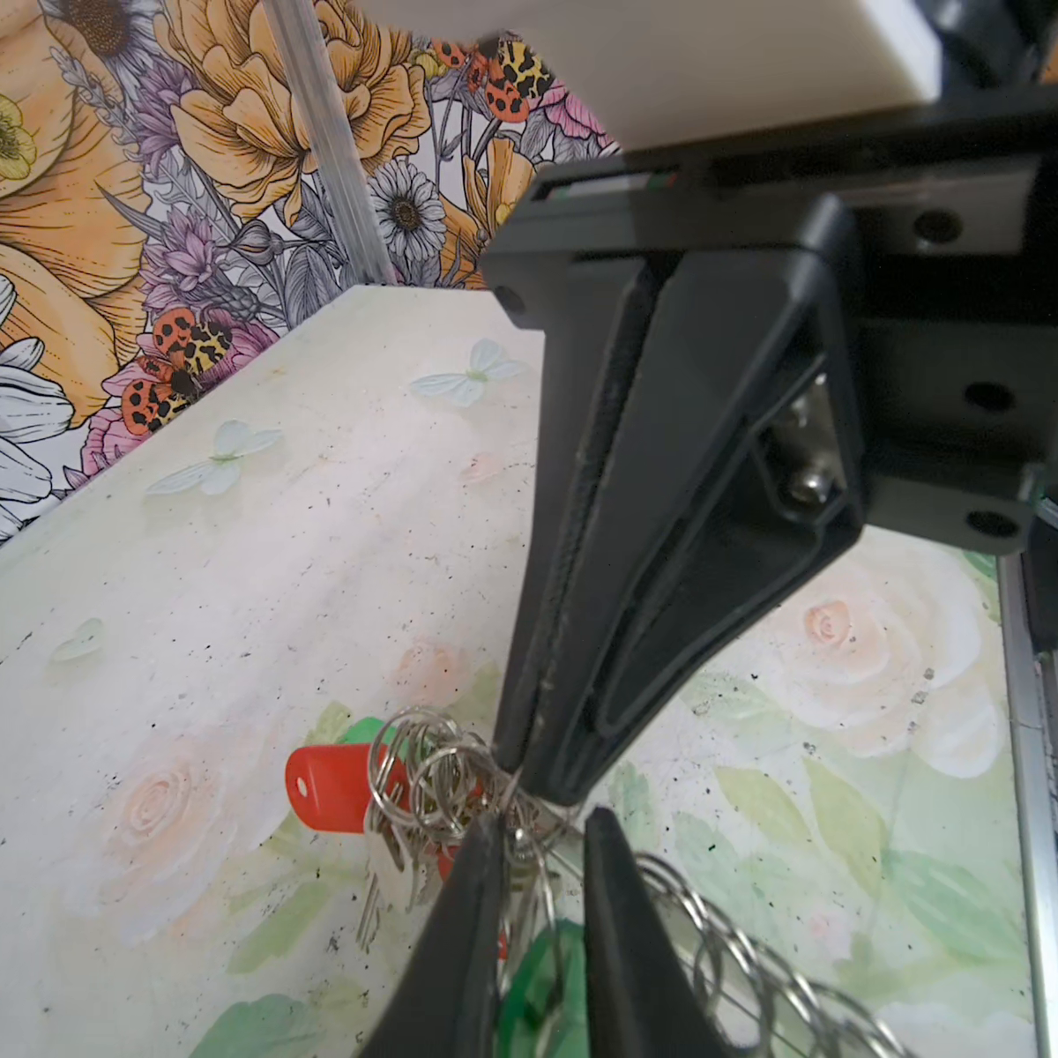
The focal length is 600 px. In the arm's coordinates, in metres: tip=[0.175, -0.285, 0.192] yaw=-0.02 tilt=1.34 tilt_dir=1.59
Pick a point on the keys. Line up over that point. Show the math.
Keys: pixel (375, 893)
Where the gripper would land: below the picture
Error right in the picture ≈ -0.104 m
Error up in the picture ≈ 0.061 m
Picture right, in the arm's axes = (cos(yaw), sin(yaw)) = (cos(-0.02), sin(-0.02)) = (1.000, -0.020)
Picture up, in the arm's axes = (-sin(yaw), cos(yaw)) = (0.020, 1.000)
Move = error right × picture right + error up × picture up = -0.104 × (1.000, -0.020) + 0.061 × (0.020, 1.000) = (-0.103, 0.063) m
Target = tip + move = (0.175, -0.285) + (-0.103, 0.063) = (0.072, -0.222) m
Distance to move = √((-0.103)² + 0.063²) = 0.121 m
Lined up before moving (within 0.02 m)? 0.121 ≥ 0.02, so no
